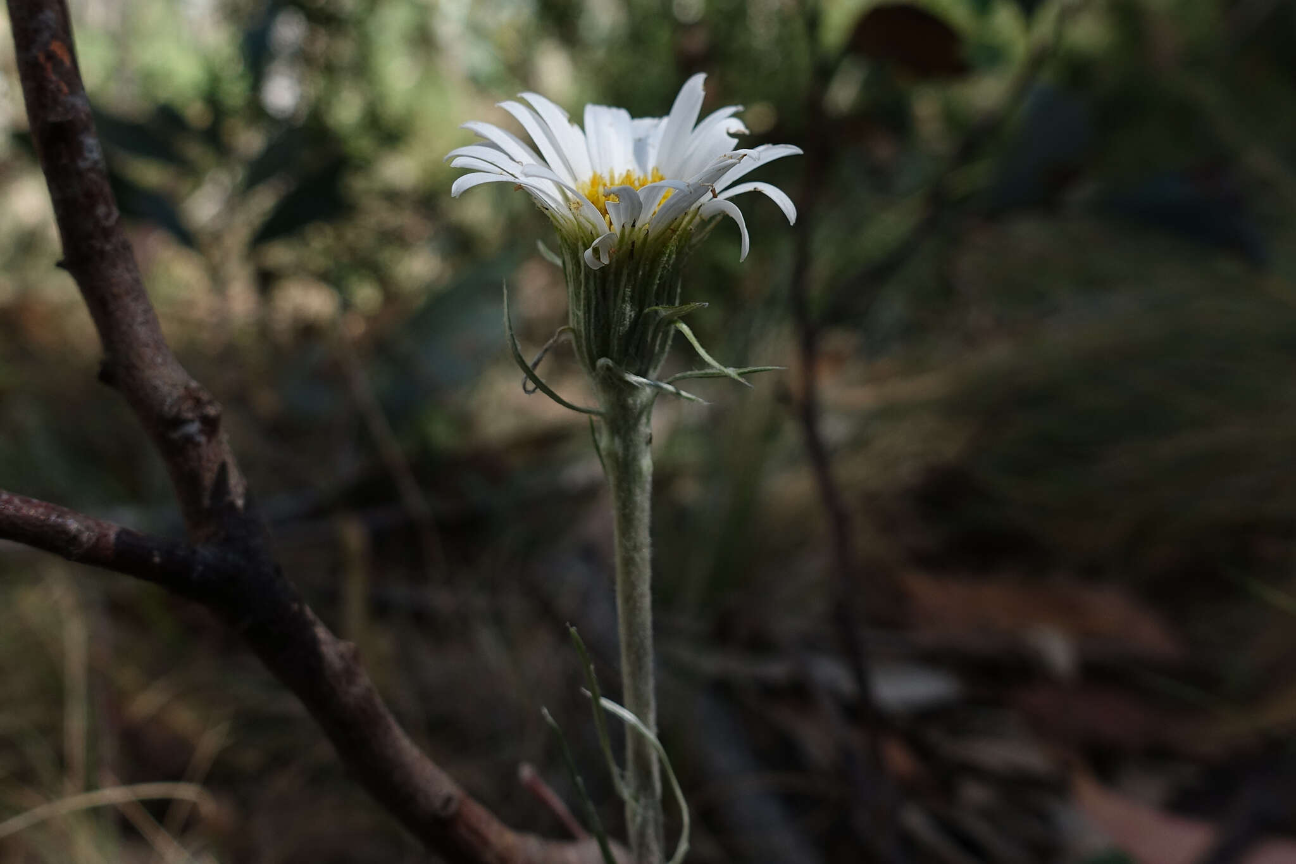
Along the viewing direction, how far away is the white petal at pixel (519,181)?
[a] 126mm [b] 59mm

a

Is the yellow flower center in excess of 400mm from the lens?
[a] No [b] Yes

a

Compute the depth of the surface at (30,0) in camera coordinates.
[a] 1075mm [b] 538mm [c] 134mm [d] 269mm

c

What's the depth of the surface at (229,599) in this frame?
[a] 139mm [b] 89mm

a

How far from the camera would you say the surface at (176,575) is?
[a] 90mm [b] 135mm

b

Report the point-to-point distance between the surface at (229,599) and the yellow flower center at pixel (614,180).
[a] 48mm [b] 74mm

b

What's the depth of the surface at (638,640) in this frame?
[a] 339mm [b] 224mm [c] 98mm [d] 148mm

d

